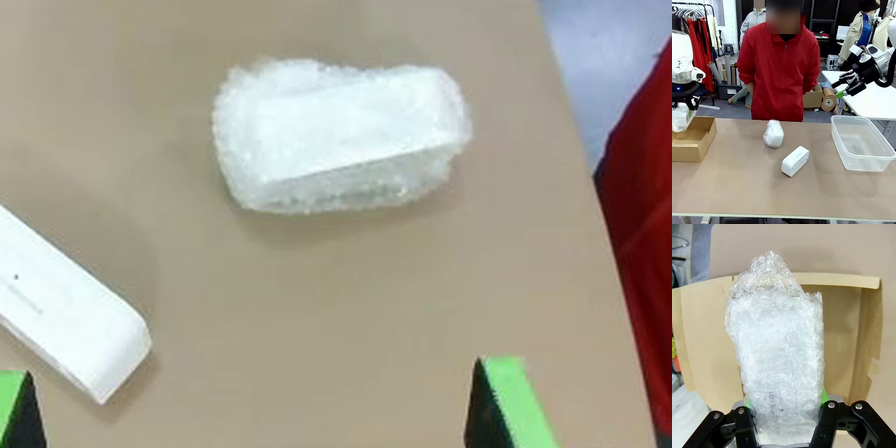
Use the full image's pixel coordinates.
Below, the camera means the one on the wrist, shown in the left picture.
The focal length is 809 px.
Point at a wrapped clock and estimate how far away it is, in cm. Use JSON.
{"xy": [337, 138], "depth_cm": 46.3}
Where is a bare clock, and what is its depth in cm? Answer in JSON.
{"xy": [34, 291], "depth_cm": 41.7}
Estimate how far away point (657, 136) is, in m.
0.607
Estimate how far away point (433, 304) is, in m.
0.496
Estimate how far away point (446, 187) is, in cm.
54.1
